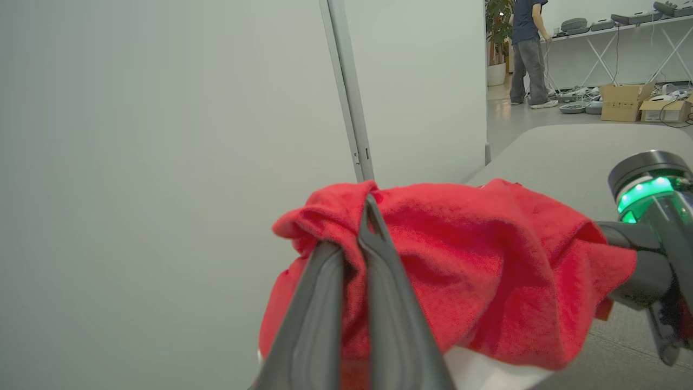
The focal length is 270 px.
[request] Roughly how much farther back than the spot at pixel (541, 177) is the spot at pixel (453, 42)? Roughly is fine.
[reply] 15 inches
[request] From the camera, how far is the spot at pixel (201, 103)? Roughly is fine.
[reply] 19 inches
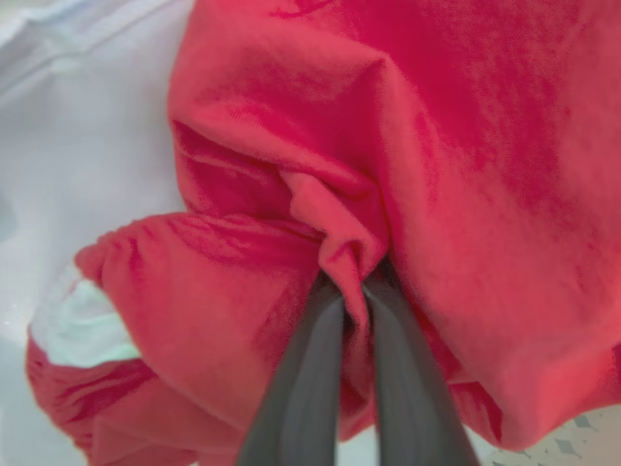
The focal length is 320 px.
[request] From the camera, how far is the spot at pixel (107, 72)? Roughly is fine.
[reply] 3 inches
